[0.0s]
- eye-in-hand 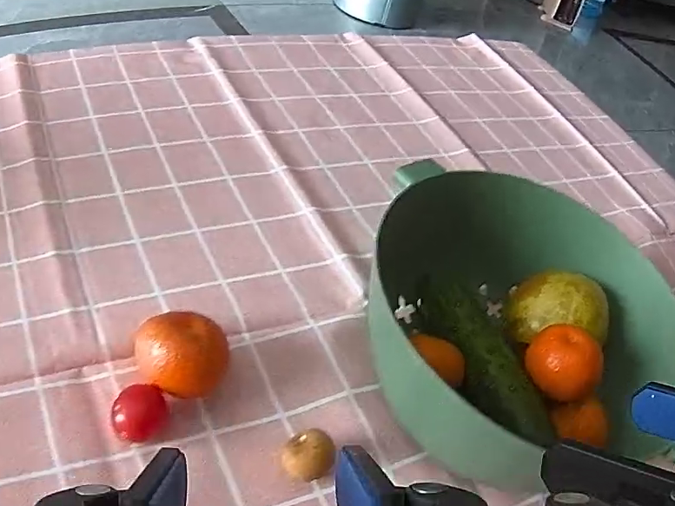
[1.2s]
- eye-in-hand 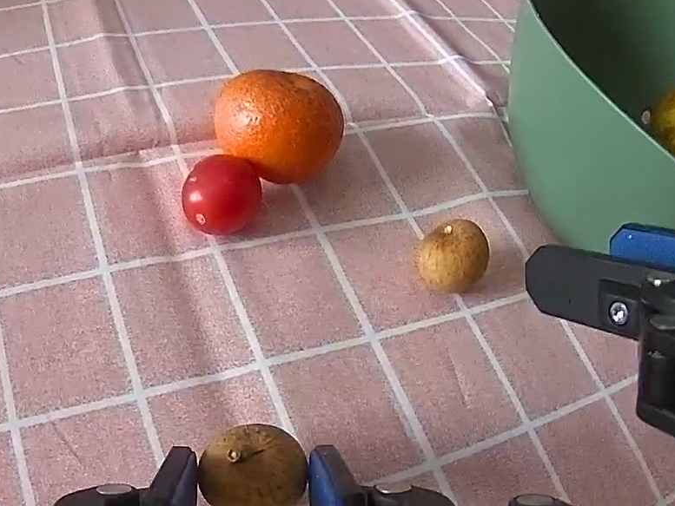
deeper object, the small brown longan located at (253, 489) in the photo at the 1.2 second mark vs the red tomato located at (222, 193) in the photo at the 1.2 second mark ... red tomato
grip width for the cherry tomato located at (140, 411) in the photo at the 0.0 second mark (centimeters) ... 2.7
